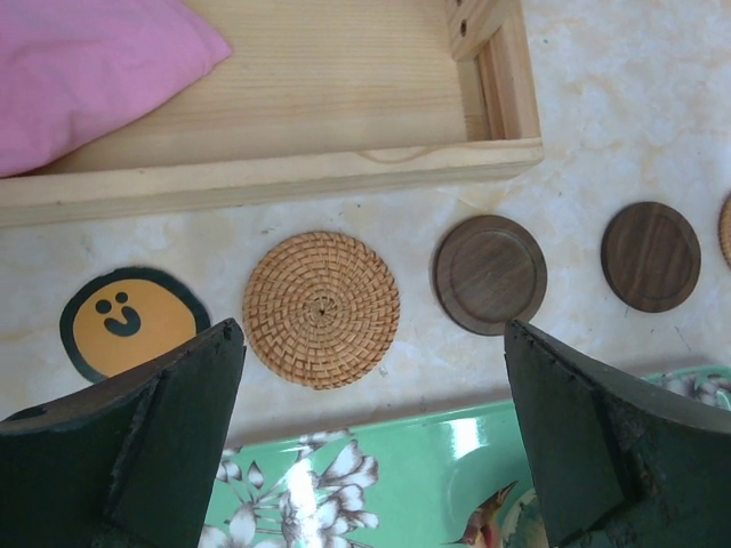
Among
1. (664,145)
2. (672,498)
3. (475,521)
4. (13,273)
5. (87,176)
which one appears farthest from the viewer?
(664,145)

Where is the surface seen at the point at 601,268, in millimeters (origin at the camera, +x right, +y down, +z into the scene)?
(183, -5, 353)

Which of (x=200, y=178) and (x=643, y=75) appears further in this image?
(x=643, y=75)

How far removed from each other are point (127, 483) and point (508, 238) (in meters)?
0.302

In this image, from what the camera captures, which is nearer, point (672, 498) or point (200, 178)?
point (672, 498)

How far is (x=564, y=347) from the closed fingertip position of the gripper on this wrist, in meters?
0.060

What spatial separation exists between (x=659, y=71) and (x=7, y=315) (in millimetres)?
524

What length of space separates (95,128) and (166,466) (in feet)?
0.822

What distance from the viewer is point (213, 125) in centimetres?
30.1

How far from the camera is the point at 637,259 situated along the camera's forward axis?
354 millimetres

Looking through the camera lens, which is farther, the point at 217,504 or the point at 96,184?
the point at 217,504

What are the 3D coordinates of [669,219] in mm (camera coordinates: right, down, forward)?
(244, -45, 361)

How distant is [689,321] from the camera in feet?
1.198

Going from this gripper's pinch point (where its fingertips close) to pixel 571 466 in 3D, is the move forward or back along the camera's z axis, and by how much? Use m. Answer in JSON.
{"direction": "back", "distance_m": 0.051}

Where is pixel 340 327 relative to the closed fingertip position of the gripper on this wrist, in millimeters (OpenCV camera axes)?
(-22, 17, 160)

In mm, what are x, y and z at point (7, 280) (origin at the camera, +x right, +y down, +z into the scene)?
(-229, 3, 278)

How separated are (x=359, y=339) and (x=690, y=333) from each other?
278 mm

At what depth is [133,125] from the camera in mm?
291

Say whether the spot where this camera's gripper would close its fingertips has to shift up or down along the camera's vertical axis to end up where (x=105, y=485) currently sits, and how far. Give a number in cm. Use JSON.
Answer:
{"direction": "down", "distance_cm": 1.7}

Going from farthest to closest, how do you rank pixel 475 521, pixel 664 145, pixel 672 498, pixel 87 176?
pixel 664 145, pixel 475 521, pixel 87 176, pixel 672 498

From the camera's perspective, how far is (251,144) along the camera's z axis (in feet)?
1.000

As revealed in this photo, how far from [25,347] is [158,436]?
25.4 centimetres

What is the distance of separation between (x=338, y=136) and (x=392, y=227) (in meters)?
0.075

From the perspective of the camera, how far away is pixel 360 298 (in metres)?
0.312

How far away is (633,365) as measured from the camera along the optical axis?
353 mm

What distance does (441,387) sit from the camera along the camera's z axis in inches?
12.76

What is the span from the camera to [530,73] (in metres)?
0.295
